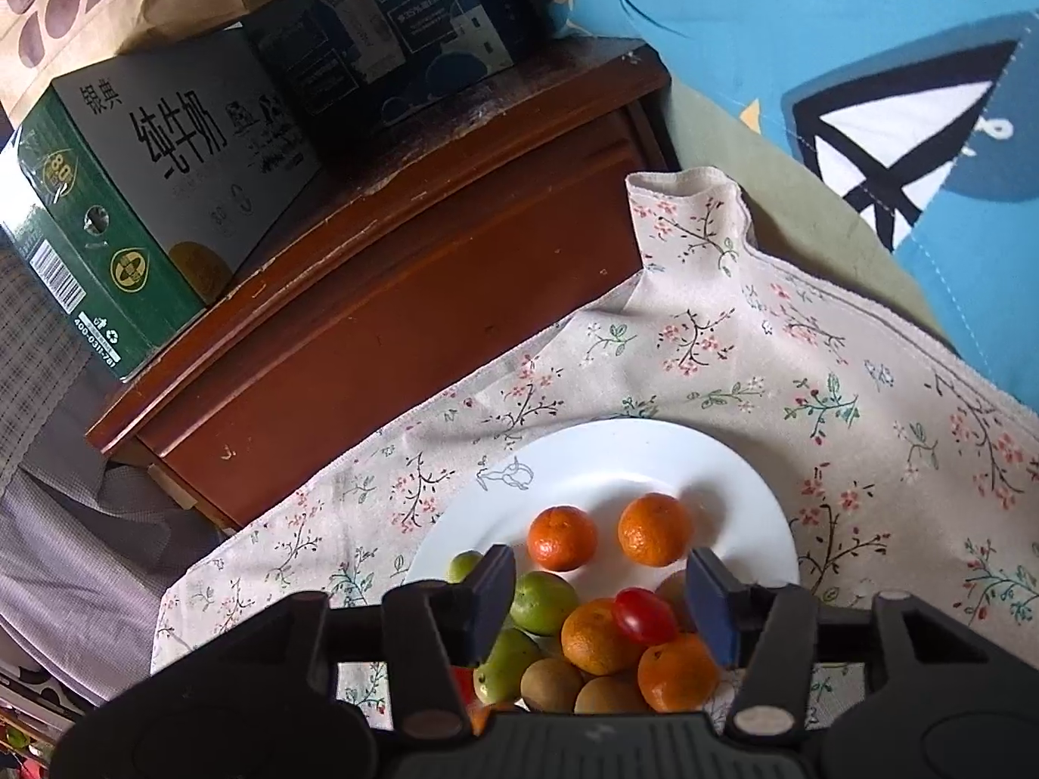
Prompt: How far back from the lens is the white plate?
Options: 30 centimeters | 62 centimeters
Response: 30 centimeters

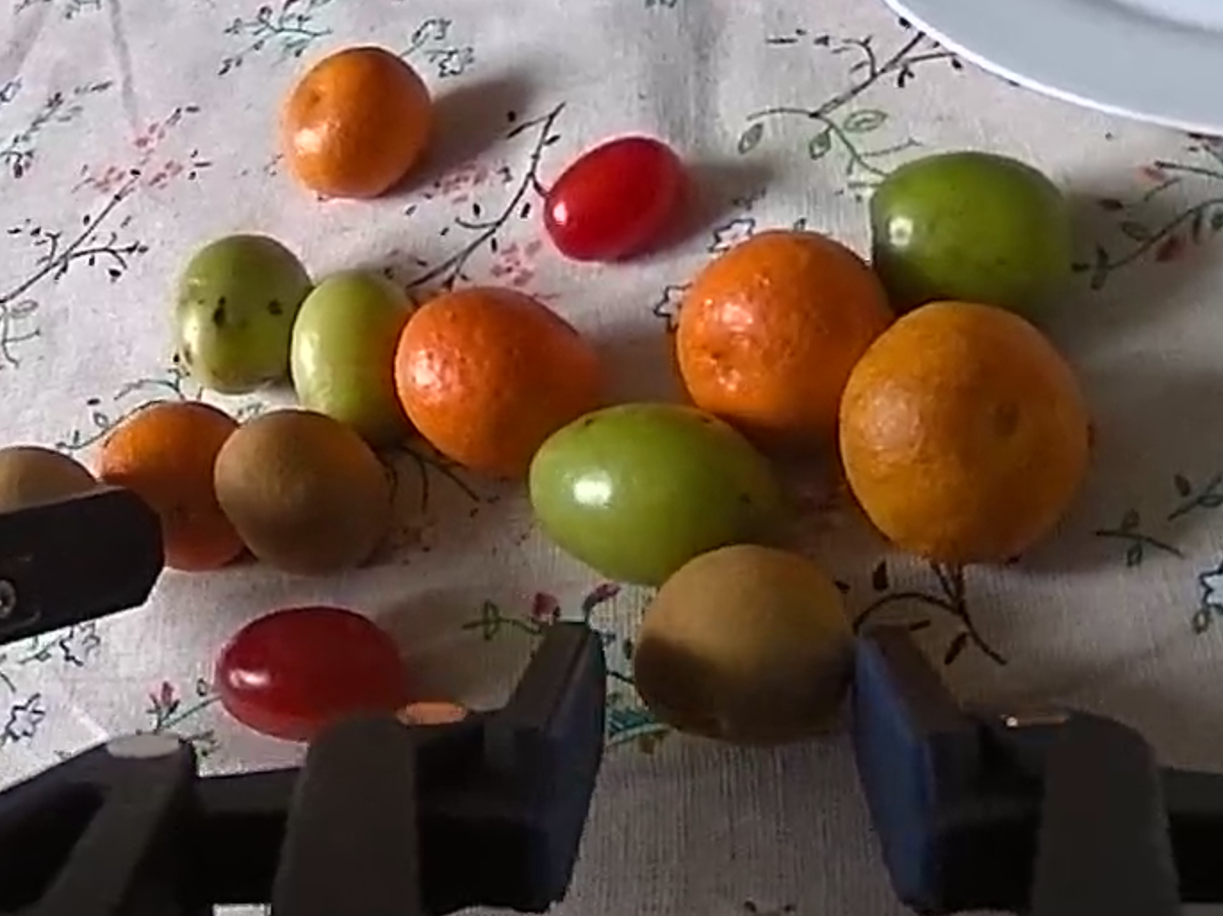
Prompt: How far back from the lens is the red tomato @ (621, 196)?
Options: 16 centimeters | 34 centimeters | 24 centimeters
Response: 24 centimeters

